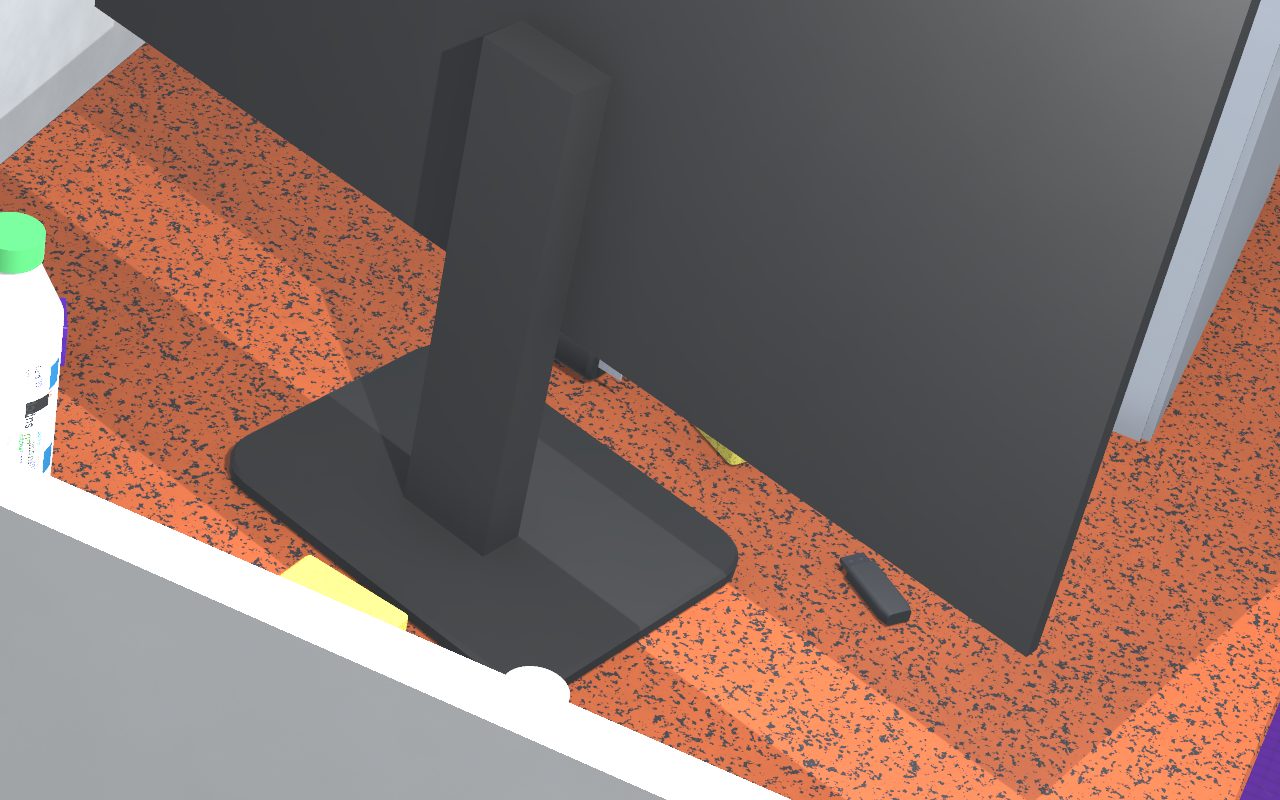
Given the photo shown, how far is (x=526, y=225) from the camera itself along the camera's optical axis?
1.458m

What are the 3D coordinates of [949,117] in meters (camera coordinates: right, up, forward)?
(0.125, 0.114, 1.303)

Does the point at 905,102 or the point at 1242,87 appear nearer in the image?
the point at 905,102

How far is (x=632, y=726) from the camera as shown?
4.953 feet

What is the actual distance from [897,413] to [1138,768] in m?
0.270

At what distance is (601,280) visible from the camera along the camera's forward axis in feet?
4.849

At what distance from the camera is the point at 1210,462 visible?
5.746 ft

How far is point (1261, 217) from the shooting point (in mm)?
1955

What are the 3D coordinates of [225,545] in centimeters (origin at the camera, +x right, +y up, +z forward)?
(-20.0, -7.0, 155.8)

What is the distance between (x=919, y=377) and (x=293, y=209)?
52.8cm

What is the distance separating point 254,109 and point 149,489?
0.641 feet

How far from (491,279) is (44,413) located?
0.733 feet

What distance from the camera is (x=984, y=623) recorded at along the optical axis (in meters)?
1.397

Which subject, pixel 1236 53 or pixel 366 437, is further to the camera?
pixel 366 437

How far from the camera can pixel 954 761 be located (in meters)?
1.530

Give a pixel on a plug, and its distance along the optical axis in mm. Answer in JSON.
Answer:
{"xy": [876, 589], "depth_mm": 1604}

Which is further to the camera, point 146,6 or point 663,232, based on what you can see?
point 146,6

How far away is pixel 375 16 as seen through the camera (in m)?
1.514
